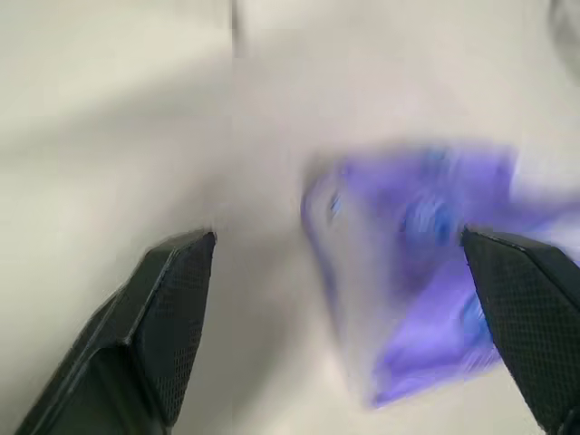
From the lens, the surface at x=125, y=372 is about 2 inches away.
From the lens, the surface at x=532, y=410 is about 3 inches away.
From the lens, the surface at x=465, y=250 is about 4 inches away.
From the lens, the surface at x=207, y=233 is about 4 inches away.
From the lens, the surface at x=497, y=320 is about 3 inches away.
